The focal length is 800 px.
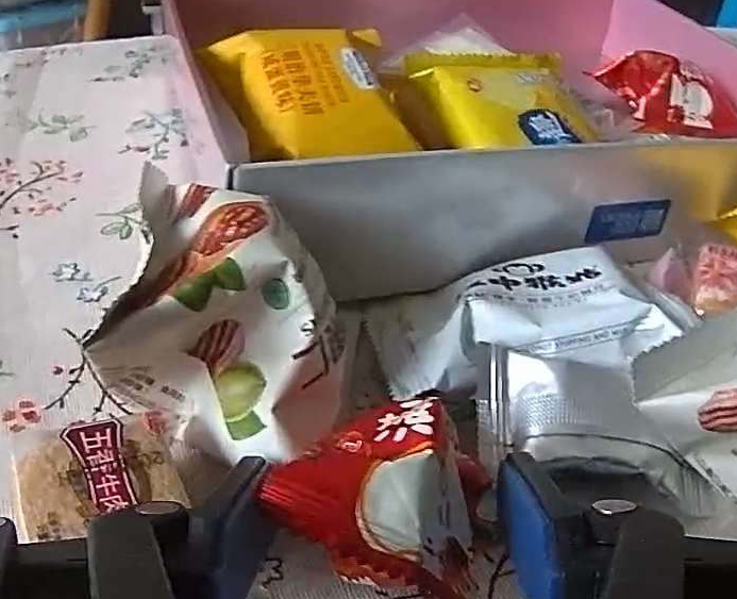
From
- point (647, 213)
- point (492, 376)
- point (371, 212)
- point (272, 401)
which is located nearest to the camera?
point (272, 401)

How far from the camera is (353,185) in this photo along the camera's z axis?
205mm

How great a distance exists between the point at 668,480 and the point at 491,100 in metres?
0.148

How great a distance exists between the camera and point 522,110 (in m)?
0.264

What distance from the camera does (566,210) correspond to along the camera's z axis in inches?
9.17

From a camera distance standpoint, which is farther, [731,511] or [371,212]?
[371,212]

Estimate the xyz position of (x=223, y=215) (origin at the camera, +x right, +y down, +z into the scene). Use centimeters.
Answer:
(-3.3, -1.9, 17.9)

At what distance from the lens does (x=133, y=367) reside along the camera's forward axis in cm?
16.4

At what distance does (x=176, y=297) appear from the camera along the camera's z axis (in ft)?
0.513

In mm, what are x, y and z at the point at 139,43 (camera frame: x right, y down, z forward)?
(-123, -136, 398)

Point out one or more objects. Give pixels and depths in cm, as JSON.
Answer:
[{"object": "box", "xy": [497, 196], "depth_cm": 22.2}, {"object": "small red snack packet", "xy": [390, 494], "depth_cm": 13.5}]

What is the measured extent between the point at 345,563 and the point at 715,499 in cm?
9.6

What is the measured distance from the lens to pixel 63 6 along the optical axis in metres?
1.037

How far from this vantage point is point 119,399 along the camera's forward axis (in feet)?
0.622

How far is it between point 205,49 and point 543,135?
12.7 centimetres

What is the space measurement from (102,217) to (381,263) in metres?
0.106

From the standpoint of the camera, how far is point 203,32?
13.82 inches

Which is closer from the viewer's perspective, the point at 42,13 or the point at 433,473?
the point at 433,473
